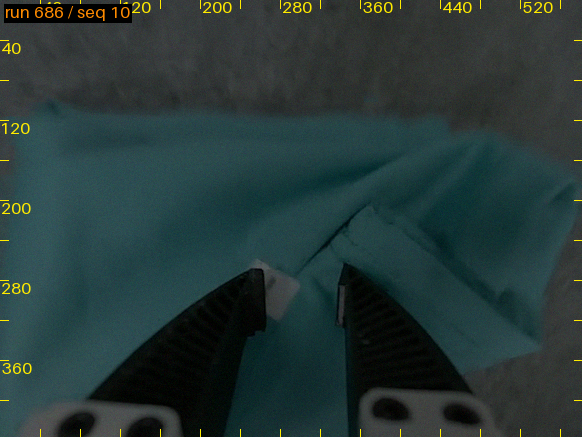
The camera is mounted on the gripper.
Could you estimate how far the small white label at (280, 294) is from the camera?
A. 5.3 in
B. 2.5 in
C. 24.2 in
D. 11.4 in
A
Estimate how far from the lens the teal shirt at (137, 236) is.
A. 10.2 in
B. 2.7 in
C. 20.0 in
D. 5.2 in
D
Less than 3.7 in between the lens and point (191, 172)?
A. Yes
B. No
B
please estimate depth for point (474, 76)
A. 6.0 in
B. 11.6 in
A
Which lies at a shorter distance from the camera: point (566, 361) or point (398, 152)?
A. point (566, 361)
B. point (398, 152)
B
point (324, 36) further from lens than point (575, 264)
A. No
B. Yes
A
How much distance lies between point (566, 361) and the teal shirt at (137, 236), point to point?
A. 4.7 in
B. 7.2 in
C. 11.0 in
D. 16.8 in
B
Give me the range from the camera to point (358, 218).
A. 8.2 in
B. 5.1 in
B
